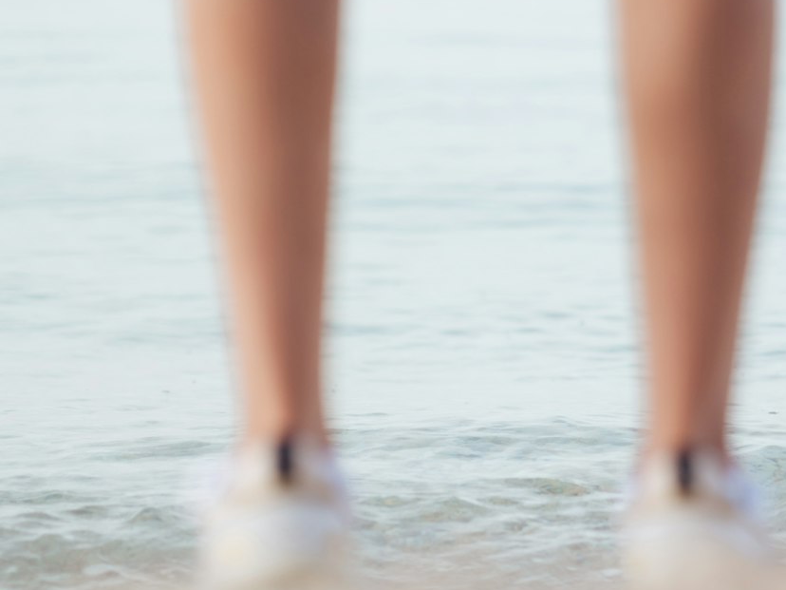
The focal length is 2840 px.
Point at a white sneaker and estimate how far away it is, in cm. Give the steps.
Location: (275, 515)
Endpoints: (201, 579), (337, 463)
Size in pixels = sqrt((337 - 201)^2 + (579 - 463)^2) = 179 px
Actual size ≈ 9.8 cm
Distance = focal length * actual size / size in pixels = 2840 * 9.8 / 179 = 155.5 cm
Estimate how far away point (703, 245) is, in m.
1.627
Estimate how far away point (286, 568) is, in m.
1.519
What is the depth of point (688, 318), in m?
1.628
